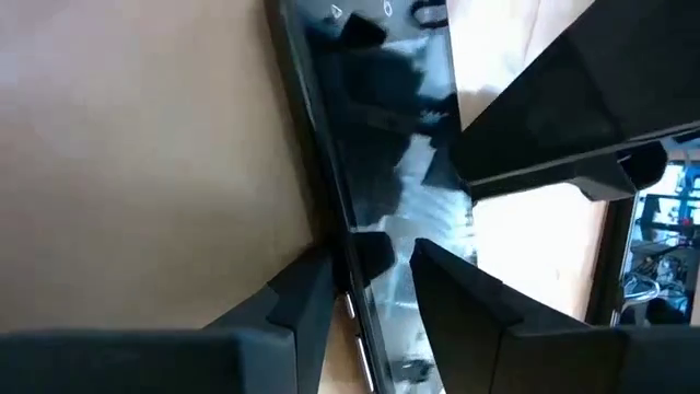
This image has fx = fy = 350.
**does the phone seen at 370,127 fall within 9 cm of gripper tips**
Yes.

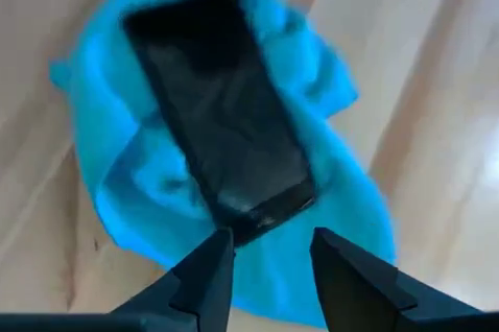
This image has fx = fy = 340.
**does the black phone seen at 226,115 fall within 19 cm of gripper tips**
Yes.

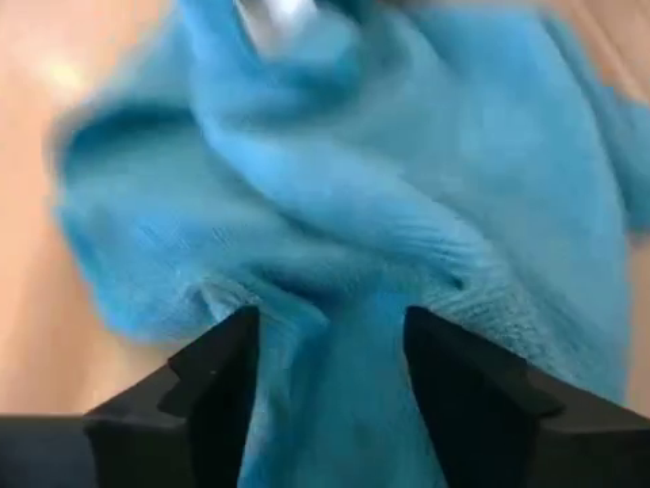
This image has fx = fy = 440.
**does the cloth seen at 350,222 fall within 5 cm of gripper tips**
Yes.

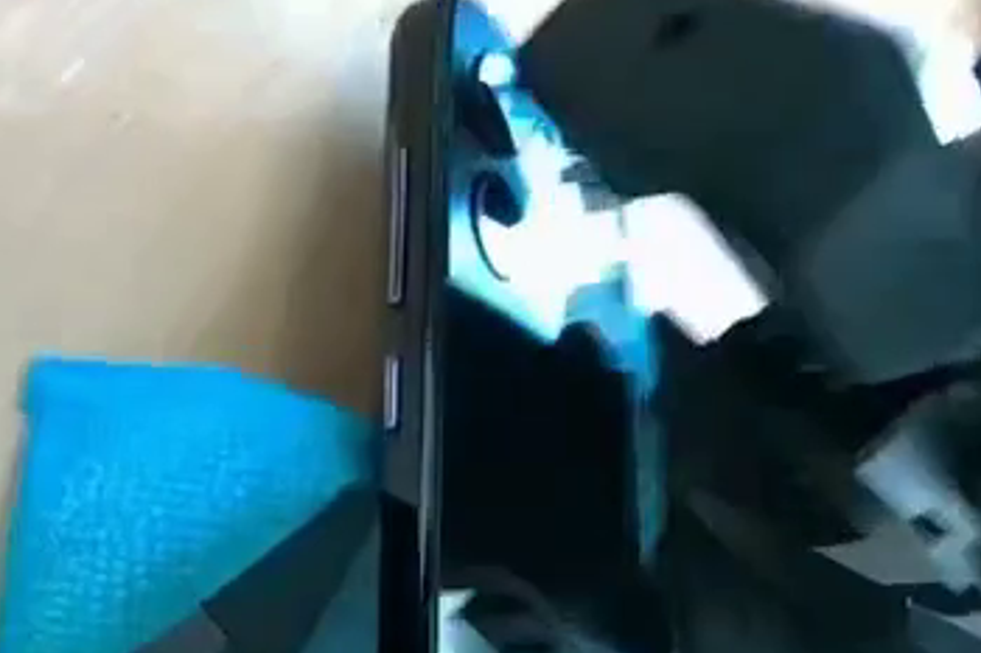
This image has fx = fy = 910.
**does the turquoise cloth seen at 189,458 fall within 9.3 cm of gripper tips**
Yes.

